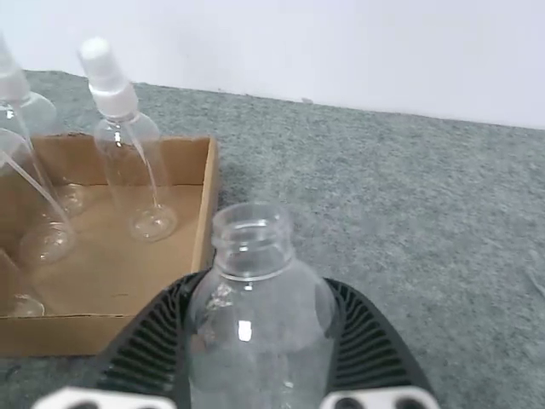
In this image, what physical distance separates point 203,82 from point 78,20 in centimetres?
13.7

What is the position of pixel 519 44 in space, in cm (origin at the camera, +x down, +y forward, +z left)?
(-13.3, 32.2, -21.0)

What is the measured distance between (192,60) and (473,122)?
0.929ft

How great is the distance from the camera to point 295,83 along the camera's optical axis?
15.29 inches

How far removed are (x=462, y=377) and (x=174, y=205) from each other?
0.22m

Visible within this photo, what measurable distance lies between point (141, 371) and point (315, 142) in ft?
0.96

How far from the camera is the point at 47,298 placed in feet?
0.83

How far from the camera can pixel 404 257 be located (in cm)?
27.3

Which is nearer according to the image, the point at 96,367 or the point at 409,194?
the point at 96,367

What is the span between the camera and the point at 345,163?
13.17 inches

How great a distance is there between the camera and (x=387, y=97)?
0.38 metres

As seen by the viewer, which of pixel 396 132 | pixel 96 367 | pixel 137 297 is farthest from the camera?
pixel 396 132

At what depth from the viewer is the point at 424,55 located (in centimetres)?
34.5

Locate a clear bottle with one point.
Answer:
(253, 247)

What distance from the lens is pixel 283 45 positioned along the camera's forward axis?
1.203 ft

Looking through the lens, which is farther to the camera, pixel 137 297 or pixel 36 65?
pixel 36 65

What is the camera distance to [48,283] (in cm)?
26.1

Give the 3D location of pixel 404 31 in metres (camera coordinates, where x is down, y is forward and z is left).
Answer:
(-0.148, 0.334, -0.117)
